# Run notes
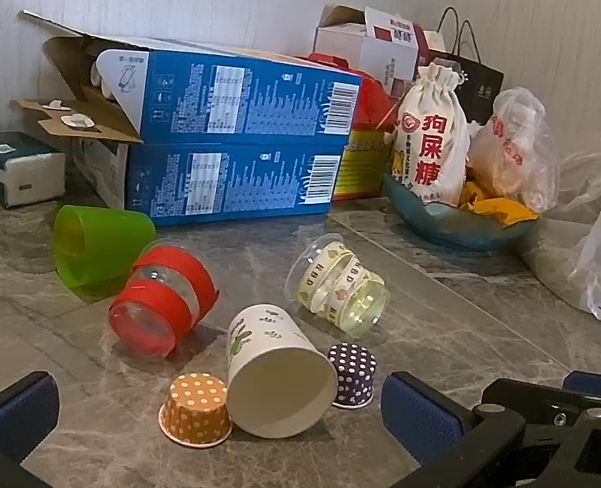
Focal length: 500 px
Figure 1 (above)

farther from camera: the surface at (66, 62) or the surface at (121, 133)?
the surface at (66, 62)
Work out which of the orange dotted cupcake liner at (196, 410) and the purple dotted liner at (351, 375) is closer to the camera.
the orange dotted cupcake liner
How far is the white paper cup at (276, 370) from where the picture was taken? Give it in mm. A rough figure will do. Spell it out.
two hundred ninety-five millimetres
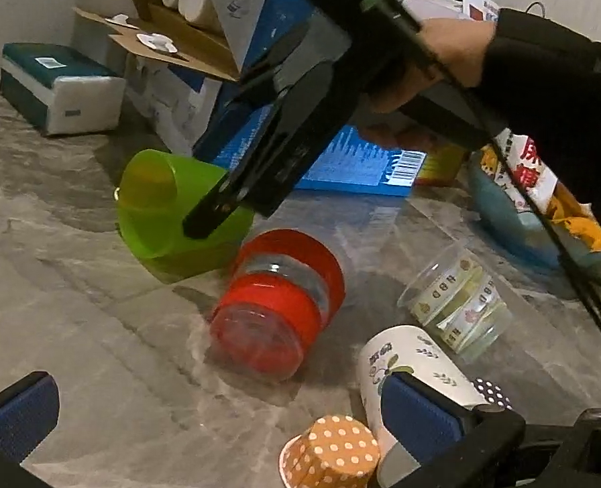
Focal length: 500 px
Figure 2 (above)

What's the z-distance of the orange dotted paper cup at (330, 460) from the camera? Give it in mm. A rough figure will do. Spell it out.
two hundred fourteen millimetres
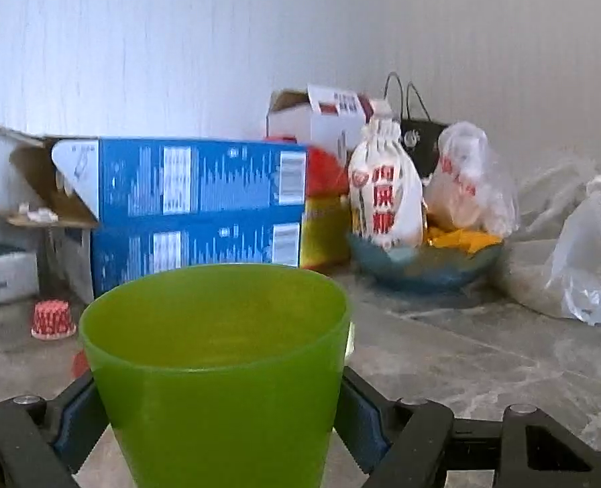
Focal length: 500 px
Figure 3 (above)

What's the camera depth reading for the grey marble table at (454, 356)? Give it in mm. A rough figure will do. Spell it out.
four hundred eighty-one millimetres
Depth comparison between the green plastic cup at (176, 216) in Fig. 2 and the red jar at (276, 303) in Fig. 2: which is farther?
the green plastic cup
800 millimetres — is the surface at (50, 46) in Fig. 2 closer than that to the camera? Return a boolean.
true
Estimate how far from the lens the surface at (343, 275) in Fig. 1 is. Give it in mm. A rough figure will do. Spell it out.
four hundred twenty-seven millimetres
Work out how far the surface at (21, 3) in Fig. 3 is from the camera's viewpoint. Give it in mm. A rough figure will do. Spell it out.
six hundred twenty-seven millimetres
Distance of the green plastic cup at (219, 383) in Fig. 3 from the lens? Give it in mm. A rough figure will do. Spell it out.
ninety-eight millimetres
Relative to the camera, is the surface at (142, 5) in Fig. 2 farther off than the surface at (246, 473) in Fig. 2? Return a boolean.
true
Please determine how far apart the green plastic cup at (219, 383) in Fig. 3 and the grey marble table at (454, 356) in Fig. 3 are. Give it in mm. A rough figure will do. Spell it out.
four hundred twenty-nine millimetres
